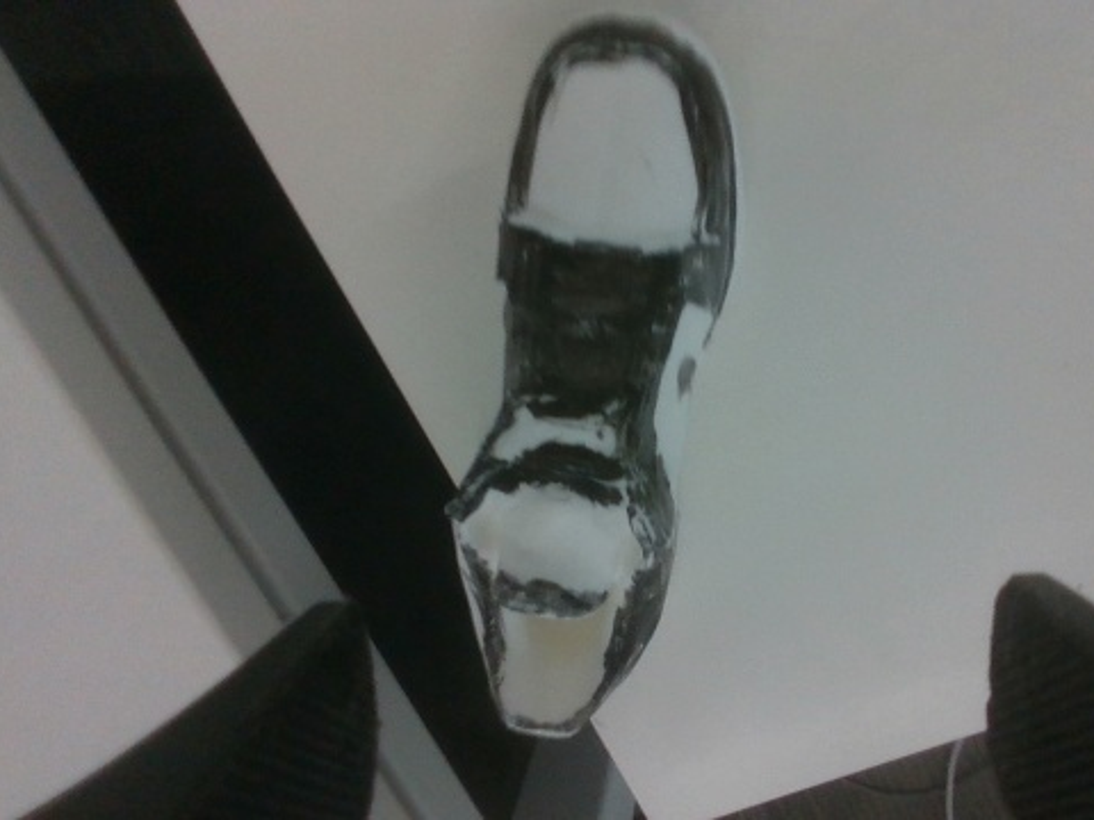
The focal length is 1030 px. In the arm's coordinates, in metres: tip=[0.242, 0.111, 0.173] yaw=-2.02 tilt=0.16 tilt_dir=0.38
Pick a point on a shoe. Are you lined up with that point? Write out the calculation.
Shoe: at (618, 215)
Spot straight below the gripper: (736, 379)
Error right in the picture ~ -0.021 m
Error up in the picture ~ 0.046 m
Picture right, in the arm's axes = (cos(yaw), sin(yaw)) = (cos(-2.02), sin(-2.02)) = (-0.434, -0.901)
Picture up, in the arm's axes = (-sin(yaw), cos(yaw)) = (0.901, -0.434)
Move = error right * picture right + error up * picture up = -0.021 * (-0.434, -0.901) + 0.046 * (0.901, -0.434) = (0.051, -0.001) m
Goal = tip + move = (0.242, 0.111) + (0.051, -0.001) = (0.293, 0.110) m
Length of the move = sqrt(0.051**2 + (-0.001)**2) = 0.051 m
Lined up (within 0.02 m)? 0.051 >= 0.02, so no
